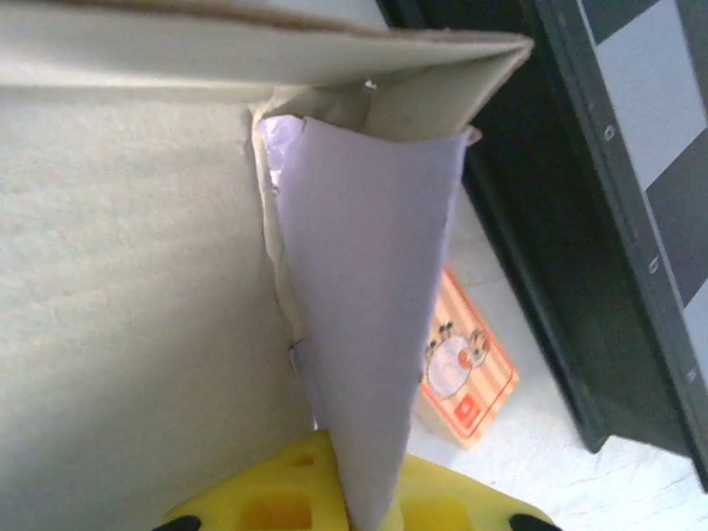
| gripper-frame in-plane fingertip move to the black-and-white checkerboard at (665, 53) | 85 mm right, 74 mm up |
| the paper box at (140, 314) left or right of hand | left |
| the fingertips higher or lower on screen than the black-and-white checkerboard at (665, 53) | lower |
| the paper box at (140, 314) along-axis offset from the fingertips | 21 mm |
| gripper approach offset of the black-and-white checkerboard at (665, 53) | 74 mm |
